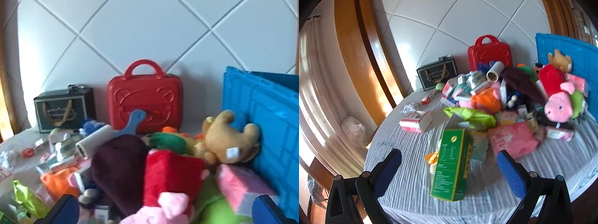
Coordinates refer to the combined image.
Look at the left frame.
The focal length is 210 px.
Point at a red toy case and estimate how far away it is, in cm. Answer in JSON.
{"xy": [145, 98], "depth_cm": 79.0}
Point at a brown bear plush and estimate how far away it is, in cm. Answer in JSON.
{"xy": [228, 140], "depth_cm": 38.1}
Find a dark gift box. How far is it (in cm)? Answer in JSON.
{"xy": [64, 108], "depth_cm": 85.3}
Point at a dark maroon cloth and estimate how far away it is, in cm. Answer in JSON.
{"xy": [119, 171], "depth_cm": 43.5}
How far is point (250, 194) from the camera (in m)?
0.31
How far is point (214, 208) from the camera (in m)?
0.36
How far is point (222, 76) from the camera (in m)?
0.94
